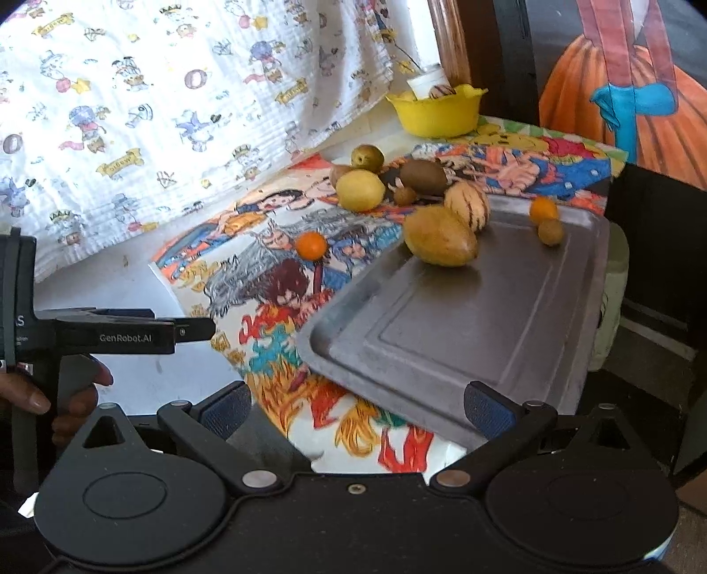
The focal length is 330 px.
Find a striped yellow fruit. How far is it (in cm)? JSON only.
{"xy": [465, 198], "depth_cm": 31.0}
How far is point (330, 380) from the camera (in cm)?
21.4
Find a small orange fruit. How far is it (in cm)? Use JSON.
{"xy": [310, 246], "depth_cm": 34.0}
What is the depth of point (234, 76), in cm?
39.7
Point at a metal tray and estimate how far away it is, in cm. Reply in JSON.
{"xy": [406, 335], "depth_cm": 24.6}
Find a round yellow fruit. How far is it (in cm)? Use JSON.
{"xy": [359, 188], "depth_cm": 39.2}
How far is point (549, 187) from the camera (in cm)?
36.8
